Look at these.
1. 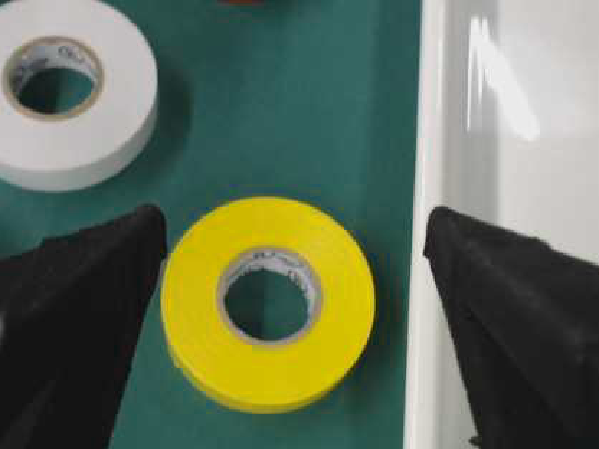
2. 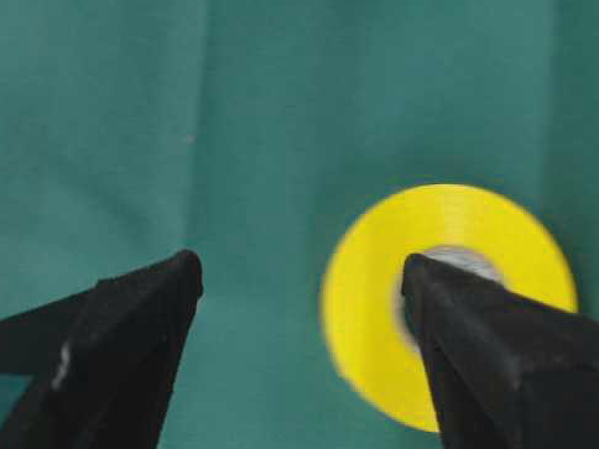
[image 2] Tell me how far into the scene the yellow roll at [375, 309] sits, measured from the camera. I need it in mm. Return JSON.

{"value_mm": 239}

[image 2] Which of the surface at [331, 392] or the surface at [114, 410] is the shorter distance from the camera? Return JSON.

{"value": "surface at [114, 410]"}

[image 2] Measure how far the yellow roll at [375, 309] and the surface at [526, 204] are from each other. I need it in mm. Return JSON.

{"value_mm": 66}

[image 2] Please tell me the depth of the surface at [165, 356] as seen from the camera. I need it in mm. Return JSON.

{"value_mm": 132}

